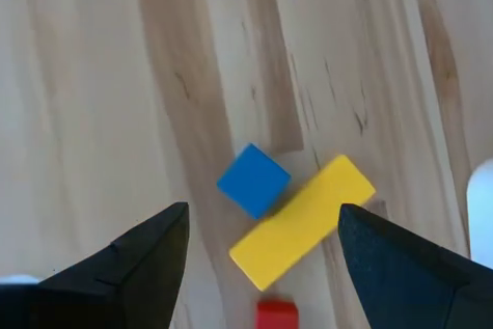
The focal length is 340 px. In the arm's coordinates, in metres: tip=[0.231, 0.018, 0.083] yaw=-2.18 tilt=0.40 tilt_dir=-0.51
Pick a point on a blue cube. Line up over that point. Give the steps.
Blue cube: at (253, 181)
Where the gripper would land: (265, 203)
Error right in the picture ≈ -0.006 m
Error up in the picture ≈ 0.012 m
Picture right, in the arm's axes = (cos(yaw), sin(yaw)) = (cos(-2.18), sin(-2.18)) = (-0.572, -0.820)
Picture up, in the arm's axes = (-sin(yaw), cos(yaw)) = (0.820, -0.572)
Move = error right × picture right + error up × picture up = -0.006 × (-0.572, -0.820) + 0.012 × (0.820, -0.572) = (0.013, -0.002) m
Target = tip + move = (0.231, 0.018) + (0.013, -0.002) = (0.244, 0.016) m
Length of the move = √(0.013² + (-0.002)²) = 0.013 m
Lined up before the move (within 0.02 m)? 0.013 < 0.02, so yes
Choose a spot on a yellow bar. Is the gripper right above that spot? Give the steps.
Yellow bar: at (301, 221)
Where the gripper would land: (265, 203)
Error right in the picture ≈ 0.022 m
Error up in the picture ≈ -0.012 m
Picture right, in the arm's axes = (cos(yaw), sin(yaw)) = (cos(-2.18), sin(-2.18)) = (-0.572, -0.820)
Picture up, in the arm's axes = (-sin(yaw), cos(yaw)) = (0.820, -0.572)
Move = error right × picture right + error up × picture up = 0.022 × (-0.572, -0.820) + (-0.012) × (0.820, -0.572) = (-0.022, -0.011) m
Target = tip + move = (0.231, 0.018) + (-0.022, -0.011) = (0.209, 0.007) m
Length of the move = √((-0.022)² + (-0.011)²) = 0.025 m
Lined up (within 0.02 m)? 0.025 ≥ 0.02, so no
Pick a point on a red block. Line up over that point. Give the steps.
Red block: at (276, 320)
Where the gripper would land: (265, 203)
Error right in the picture ≈ 0.007 m
Error up in the picture ≈ -0.072 m
Picture right, in the arm's axes = (cos(yaw), sin(yaw)) = (cos(-2.18), sin(-2.18)) = (-0.572, -0.820)
Picture up, in the arm's axes = (-sin(yaw), cos(yaw)) = (0.820, -0.572)
Move = error right × picture right + error up × picture up = 0.007 × (-0.572, -0.820) + (-0.072) × (0.820, -0.572) = (-0.063, 0.035) m
Target = tip + move = (0.231, 0.018) + (-0.063, 0.035) = (0.168, 0.053) m
Length of the move = √((-0.063)² + 0.035²) = 0.072 m
Lined up before the move (within 0.02 m)? 0.072 ≥ 0.02, so no
